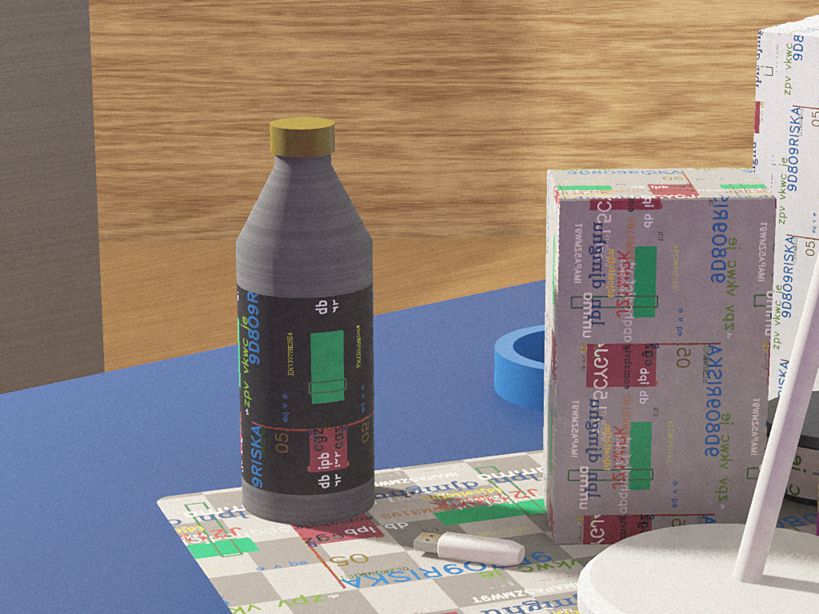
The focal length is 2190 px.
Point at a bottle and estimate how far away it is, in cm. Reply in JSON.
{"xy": [305, 338], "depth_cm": 100.6}
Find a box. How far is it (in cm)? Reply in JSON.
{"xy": [655, 348], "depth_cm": 98.0}
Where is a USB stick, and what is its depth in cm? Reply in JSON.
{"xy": [471, 548], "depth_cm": 98.2}
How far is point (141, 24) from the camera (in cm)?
437.1
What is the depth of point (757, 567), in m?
0.914
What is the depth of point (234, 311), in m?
3.975
